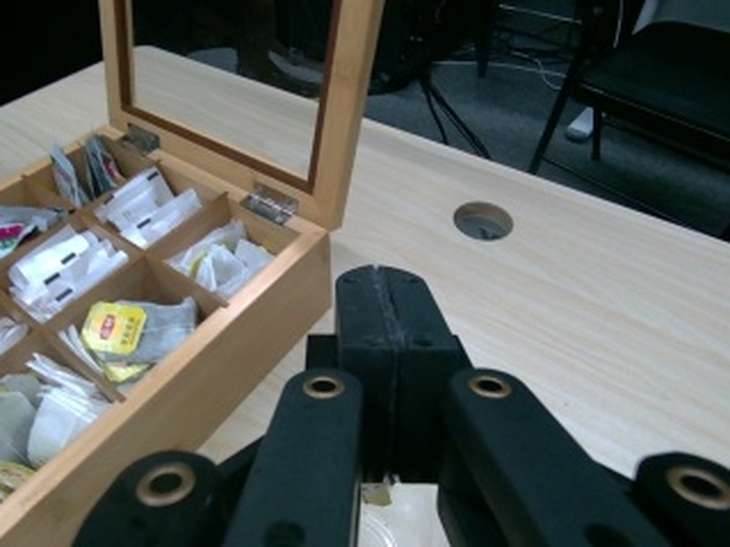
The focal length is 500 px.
Does the camera see pixel column 295, row 124 from a shorter distance than pixel column 480, row 279?

Yes

How far back from the lens is pixel column 149, row 133? (Unit: centimeters)

36.8 cm

How far off is pixel column 1, row 217 from whoever took this picture? (Unit: centimeters)

31.2 cm

How far does pixel column 569, row 169 sit from pixel column 480, row 279? (Unit: centimeters)

125.3 cm

